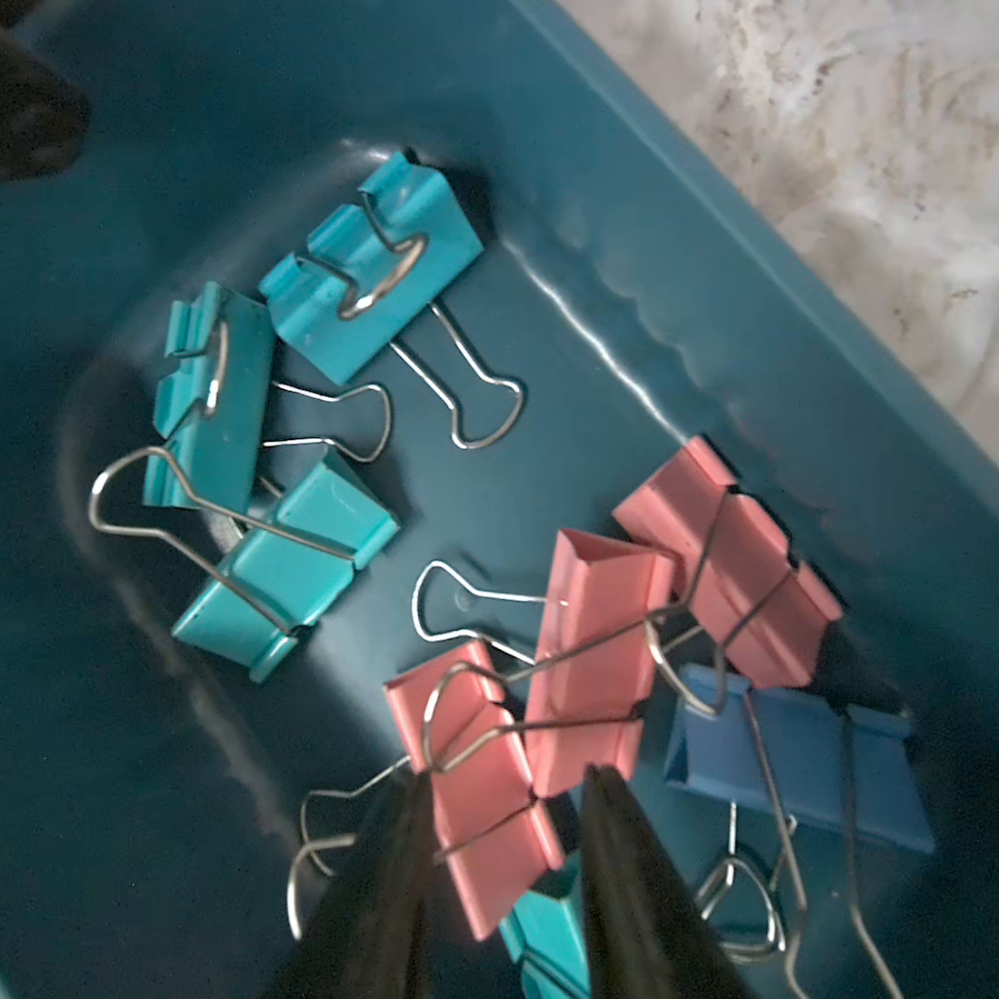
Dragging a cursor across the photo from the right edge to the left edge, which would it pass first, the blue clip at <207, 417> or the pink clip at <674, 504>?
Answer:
The pink clip.
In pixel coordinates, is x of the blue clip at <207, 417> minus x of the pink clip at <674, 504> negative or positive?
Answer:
Negative.
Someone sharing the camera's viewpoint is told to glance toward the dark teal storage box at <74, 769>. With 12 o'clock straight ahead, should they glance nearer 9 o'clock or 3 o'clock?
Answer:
9 o'clock.
